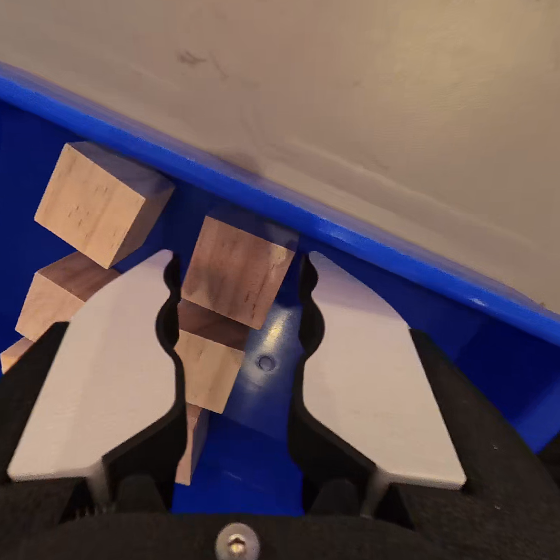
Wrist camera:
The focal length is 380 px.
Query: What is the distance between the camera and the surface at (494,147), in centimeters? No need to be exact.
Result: 17 centimeters
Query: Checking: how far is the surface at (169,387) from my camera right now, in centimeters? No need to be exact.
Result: 7 centimeters
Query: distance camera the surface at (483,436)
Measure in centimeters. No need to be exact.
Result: 7 centimeters
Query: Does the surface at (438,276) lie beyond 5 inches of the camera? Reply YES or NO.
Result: NO
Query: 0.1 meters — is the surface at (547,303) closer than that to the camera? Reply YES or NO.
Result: NO
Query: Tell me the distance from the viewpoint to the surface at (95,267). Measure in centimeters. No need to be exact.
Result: 19 centimeters
